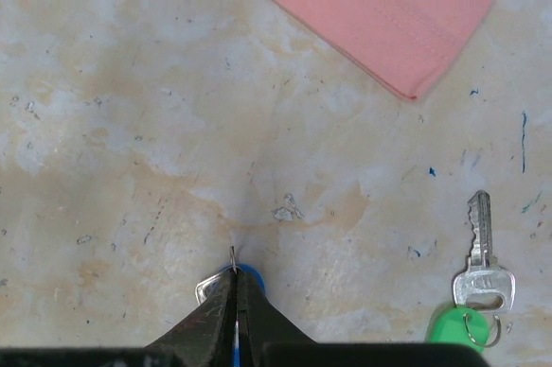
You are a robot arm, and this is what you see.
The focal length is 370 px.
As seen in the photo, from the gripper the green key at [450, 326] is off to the right.
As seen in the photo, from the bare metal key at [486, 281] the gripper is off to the left.
